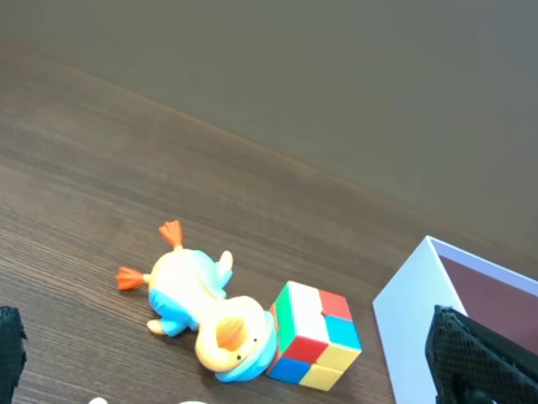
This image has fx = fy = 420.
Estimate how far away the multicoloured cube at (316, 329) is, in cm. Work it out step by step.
True size ≈ 6.8 cm
Endpoints: (303, 385), (325, 291)
Size in pixels = √((325 - 303)² + (385 - 291)²) = 97 px
Depth = focal length × true size / size in pixels = 420 × 6.8 / 97 = 29.4 cm
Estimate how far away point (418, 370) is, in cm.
31.2
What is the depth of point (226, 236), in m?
0.42
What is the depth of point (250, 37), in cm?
57.2
